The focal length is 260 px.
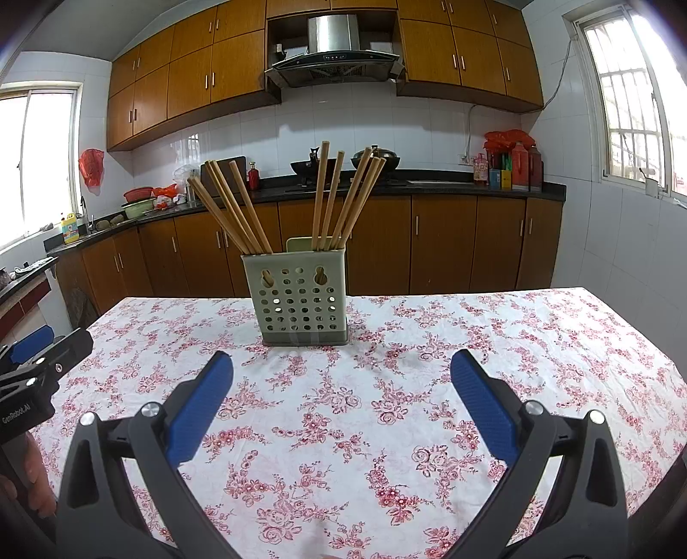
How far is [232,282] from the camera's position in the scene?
1642mm

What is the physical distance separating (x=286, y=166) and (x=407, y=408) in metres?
1.975

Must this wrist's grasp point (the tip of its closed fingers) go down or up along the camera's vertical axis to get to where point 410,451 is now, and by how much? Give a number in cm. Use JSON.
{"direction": "down", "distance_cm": 12.6}

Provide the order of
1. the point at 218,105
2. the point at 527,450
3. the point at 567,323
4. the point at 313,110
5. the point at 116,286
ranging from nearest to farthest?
1. the point at 527,450
2. the point at 567,323
3. the point at 116,286
4. the point at 218,105
5. the point at 313,110

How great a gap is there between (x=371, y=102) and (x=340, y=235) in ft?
6.178

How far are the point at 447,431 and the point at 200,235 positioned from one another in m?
1.709

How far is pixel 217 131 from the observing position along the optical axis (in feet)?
5.794

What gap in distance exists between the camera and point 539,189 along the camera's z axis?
1.496m

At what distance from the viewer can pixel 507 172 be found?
1.581 m

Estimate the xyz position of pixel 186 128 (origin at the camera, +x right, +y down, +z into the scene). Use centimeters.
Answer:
(-137.7, -133.7, 173.9)

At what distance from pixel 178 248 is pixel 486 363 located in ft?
6.045

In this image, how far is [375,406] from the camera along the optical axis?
0.267 m

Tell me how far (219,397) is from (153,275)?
2.086m

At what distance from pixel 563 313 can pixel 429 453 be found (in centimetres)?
42.0

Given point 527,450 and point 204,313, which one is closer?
point 527,450

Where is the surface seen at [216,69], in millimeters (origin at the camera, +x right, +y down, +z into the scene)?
(-879, -1474, 1238)

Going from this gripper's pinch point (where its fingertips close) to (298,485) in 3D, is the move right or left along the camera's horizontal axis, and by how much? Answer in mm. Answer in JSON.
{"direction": "left", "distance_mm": 40}

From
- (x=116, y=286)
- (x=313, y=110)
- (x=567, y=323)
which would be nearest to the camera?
(x=567, y=323)

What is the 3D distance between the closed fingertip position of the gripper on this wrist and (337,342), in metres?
0.254

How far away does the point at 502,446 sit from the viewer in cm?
6.1

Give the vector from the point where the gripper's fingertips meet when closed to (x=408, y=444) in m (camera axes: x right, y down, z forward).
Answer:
(0.063, 0.123, 0.087)

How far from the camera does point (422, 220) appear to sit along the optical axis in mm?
1453

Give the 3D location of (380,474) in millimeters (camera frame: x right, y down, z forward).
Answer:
(34, 173, 188)

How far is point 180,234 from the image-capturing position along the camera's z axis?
4.970 ft

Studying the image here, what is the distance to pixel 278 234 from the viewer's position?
151.2 centimetres

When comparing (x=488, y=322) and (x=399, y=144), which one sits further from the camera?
(x=399, y=144)

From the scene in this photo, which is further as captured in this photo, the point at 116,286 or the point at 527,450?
the point at 116,286
